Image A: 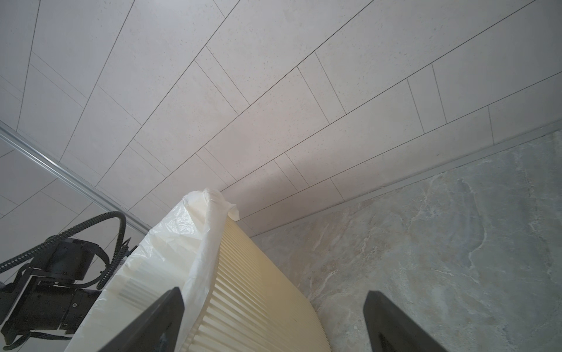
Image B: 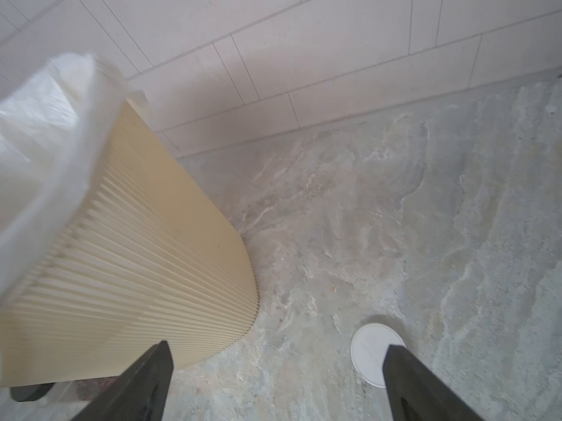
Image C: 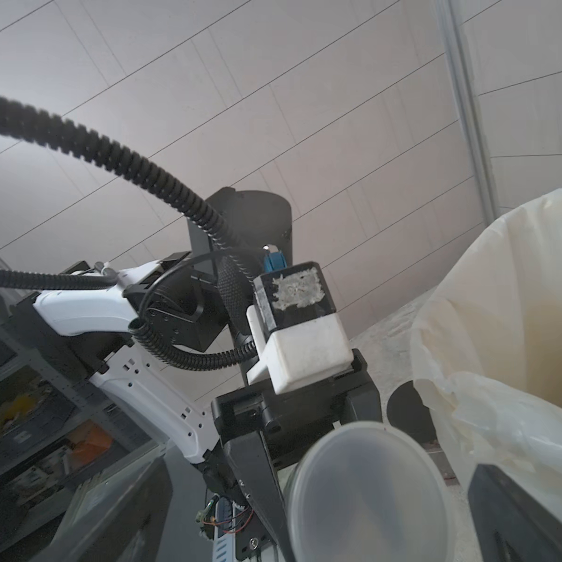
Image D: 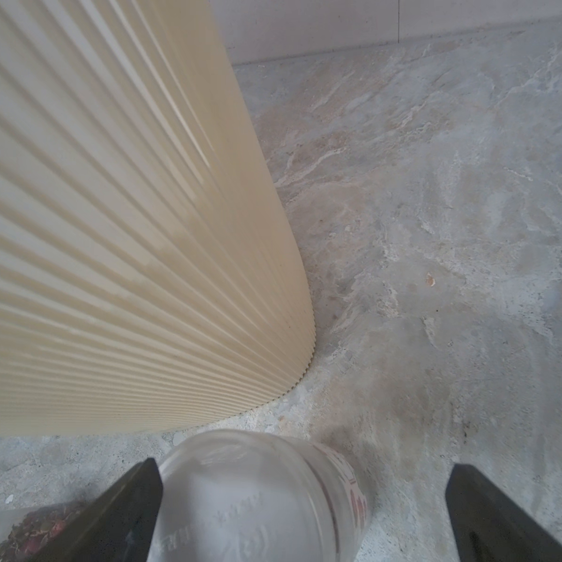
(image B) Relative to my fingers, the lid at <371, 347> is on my right.
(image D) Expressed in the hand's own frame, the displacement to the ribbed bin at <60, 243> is 6 centimetres left, 6 centimetres up and 1 centimetre forward.
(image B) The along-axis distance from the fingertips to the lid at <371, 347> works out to 14 centimetres.
